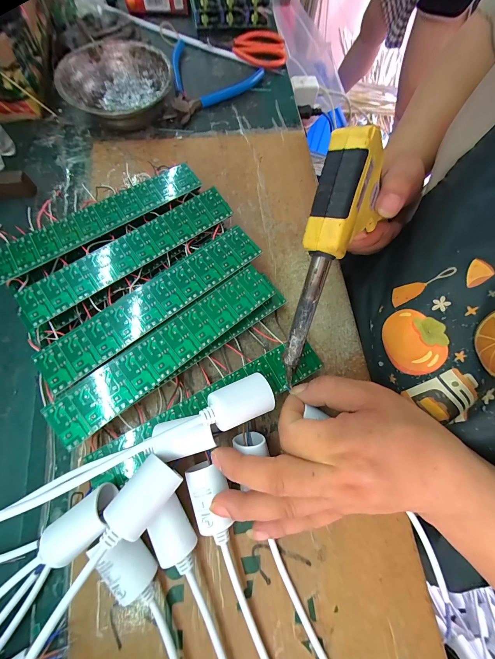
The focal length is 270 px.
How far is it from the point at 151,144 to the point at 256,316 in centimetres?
25.6

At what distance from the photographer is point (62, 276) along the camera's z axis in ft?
0.760

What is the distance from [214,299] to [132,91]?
1.048 ft

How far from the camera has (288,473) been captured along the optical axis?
0.533ft

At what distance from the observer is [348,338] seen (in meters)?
0.257

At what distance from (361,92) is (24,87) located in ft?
6.204

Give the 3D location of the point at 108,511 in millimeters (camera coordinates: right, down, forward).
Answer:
(-87, 113, 165)

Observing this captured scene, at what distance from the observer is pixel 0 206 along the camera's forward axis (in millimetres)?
286

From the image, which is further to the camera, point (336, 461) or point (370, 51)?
point (370, 51)

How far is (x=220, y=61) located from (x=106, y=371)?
18.10 inches

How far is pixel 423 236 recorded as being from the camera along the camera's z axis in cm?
21.1

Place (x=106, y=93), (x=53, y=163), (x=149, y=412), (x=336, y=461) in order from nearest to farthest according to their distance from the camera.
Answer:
(x=336, y=461)
(x=149, y=412)
(x=53, y=163)
(x=106, y=93)

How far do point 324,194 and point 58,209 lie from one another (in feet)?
0.927

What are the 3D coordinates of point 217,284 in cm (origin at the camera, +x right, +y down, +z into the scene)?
(-2.6, -4.0, 23.4)

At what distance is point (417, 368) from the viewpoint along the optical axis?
0.201 m

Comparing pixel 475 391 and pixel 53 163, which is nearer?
pixel 475 391

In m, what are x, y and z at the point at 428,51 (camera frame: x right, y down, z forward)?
(0.533, -0.822, 0.781)

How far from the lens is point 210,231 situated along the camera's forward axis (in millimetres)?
266

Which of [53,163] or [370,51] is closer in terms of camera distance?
[53,163]

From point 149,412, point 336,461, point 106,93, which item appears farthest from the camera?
point 106,93

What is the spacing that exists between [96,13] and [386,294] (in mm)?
546

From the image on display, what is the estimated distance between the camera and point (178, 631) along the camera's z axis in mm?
187

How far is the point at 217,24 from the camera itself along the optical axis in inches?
15.34
